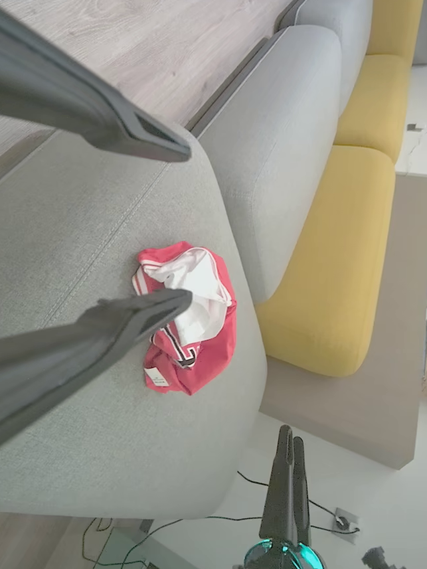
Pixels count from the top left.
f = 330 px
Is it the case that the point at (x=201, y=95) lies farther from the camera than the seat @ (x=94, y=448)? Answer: yep
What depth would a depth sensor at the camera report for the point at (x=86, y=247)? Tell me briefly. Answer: Roughly 0.385 m from the viewpoint.
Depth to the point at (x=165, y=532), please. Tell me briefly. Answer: That's 1.379 m.
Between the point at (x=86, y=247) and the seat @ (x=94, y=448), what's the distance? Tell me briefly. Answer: 0.256 m or so.
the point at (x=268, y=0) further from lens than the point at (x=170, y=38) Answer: yep
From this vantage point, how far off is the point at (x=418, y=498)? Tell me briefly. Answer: It's roughly 1.256 m from the lens.
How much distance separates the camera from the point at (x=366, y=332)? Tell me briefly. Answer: The point at (x=366, y=332) sits about 1.167 m away.
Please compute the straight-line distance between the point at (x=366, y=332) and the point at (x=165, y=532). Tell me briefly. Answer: Just about 1.093 m.
